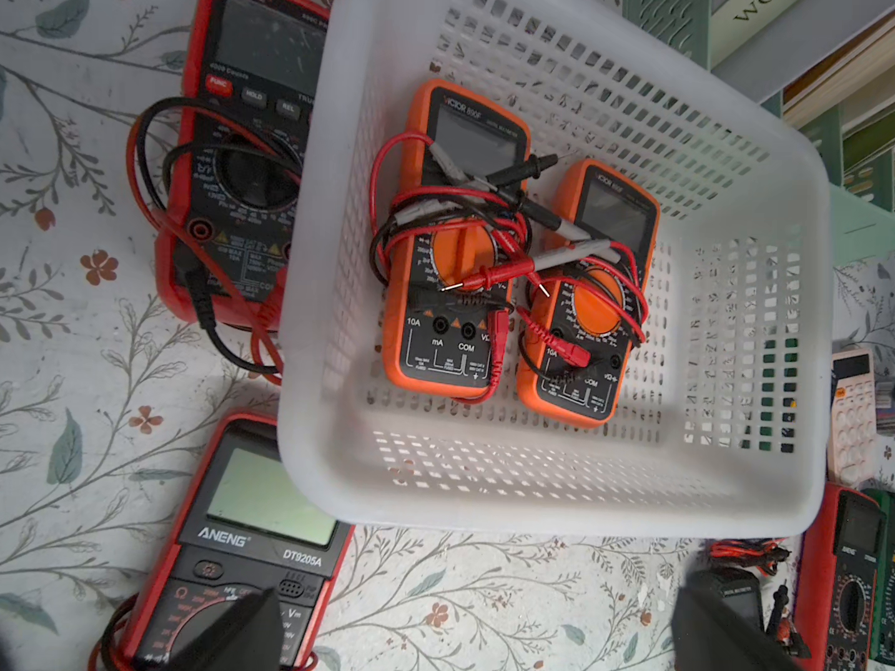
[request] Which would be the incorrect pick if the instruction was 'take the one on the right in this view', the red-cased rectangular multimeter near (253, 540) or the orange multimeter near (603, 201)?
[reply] the red-cased rectangular multimeter
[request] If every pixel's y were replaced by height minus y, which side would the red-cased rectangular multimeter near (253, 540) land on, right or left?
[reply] left
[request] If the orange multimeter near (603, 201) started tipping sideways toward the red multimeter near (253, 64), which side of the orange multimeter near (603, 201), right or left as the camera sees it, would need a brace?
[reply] left
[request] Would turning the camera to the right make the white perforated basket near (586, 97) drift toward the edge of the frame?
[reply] no
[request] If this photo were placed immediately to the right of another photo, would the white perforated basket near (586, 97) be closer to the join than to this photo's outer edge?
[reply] no
